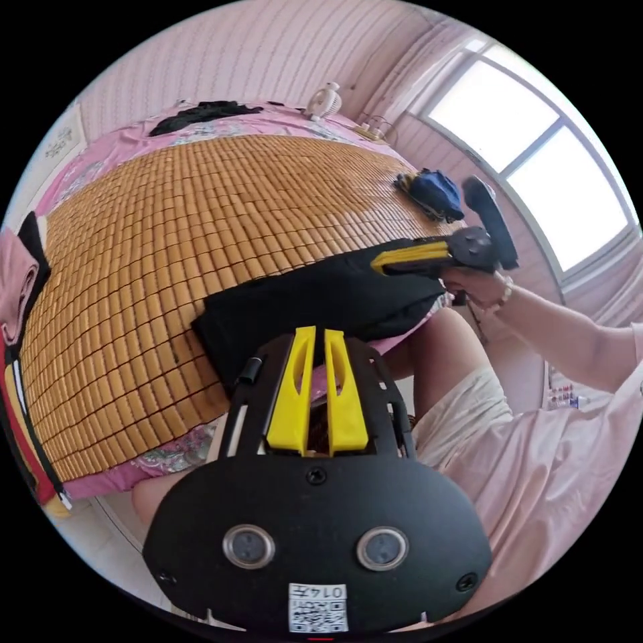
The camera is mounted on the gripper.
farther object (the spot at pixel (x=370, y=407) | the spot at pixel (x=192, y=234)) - the spot at pixel (x=192, y=234)
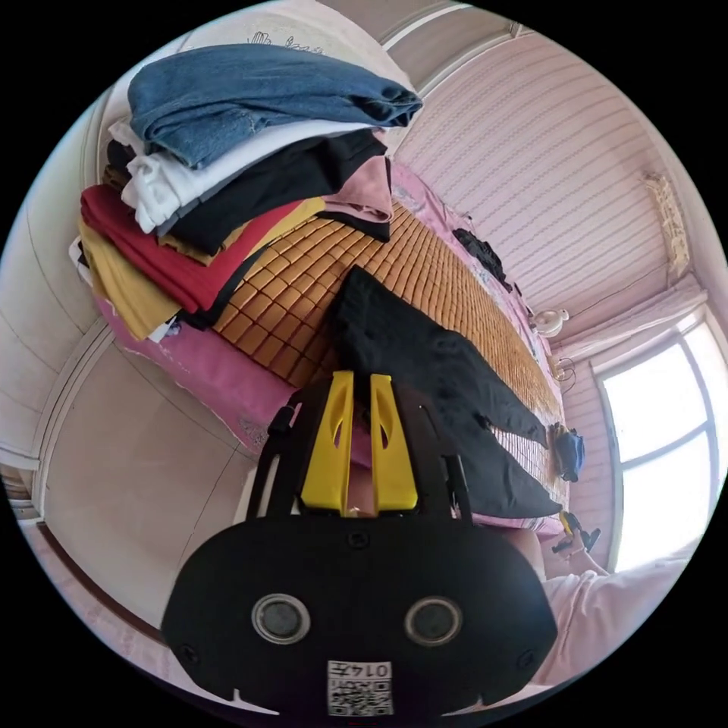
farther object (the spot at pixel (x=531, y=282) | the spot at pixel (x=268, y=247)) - the spot at pixel (x=531, y=282)
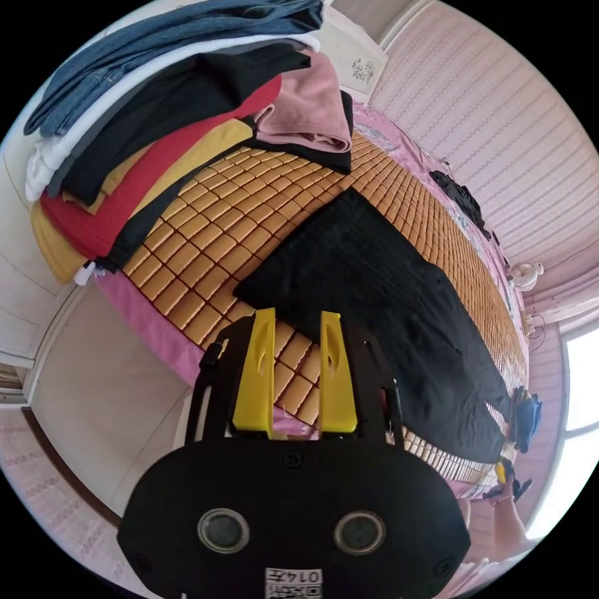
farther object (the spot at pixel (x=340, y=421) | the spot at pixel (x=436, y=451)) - the spot at pixel (x=436, y=451)
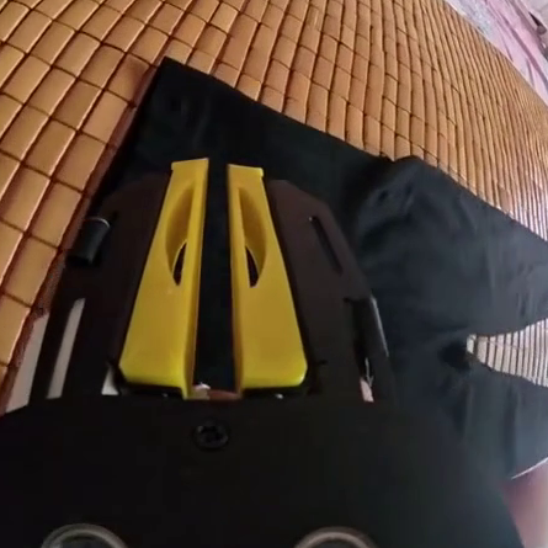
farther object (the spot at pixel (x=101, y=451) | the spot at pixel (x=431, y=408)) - the spot at pixel (x=431, y=408)
